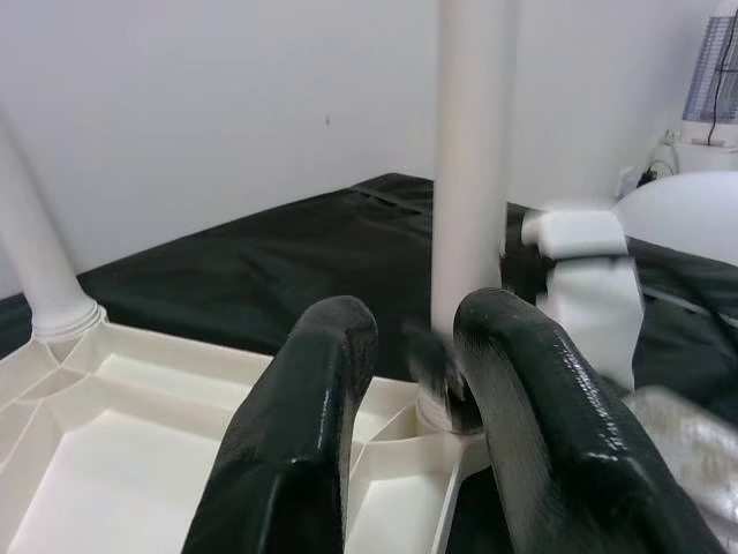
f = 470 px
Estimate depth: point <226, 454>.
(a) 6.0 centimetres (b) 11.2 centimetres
a
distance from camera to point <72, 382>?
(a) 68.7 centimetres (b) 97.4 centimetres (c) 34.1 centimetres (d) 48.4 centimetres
c
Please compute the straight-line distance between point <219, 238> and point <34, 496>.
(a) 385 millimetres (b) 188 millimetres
a
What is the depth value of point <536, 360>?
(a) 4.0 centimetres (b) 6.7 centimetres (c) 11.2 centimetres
b
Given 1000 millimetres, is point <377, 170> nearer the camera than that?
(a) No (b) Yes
b
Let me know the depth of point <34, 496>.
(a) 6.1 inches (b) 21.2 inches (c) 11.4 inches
c
